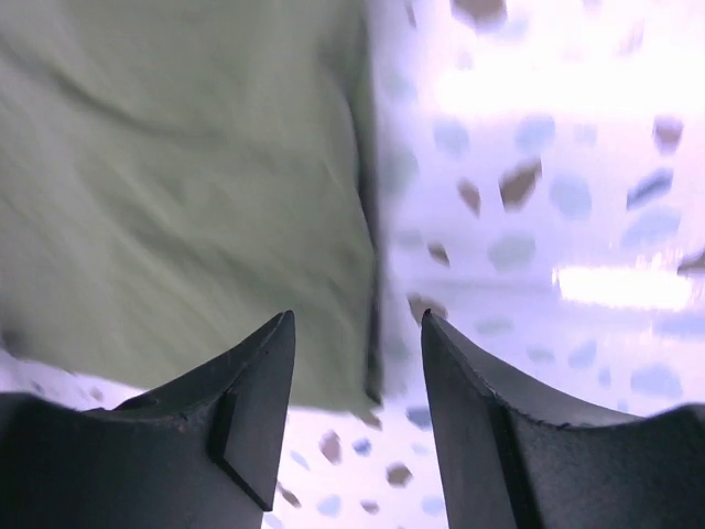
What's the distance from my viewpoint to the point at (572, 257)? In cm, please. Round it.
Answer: 18
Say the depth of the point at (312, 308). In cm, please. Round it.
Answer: 21
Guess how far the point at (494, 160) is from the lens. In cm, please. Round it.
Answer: 18
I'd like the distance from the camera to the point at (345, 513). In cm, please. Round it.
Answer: 26
